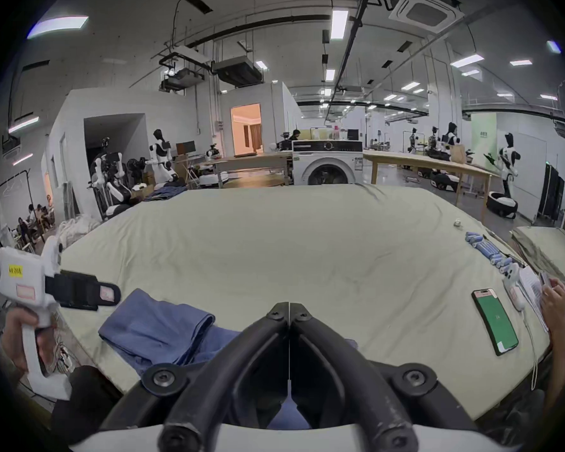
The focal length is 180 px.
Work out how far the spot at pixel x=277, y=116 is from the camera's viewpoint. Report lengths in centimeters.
546.2 centimeters

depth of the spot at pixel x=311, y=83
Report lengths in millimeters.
6183 millimeters

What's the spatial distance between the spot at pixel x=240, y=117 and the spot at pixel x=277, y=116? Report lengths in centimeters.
147.2 centimeters

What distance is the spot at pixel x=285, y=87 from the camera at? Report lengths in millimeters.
5282 millimeters

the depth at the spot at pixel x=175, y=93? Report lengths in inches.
171.7 inches

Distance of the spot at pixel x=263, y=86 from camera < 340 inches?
Yes

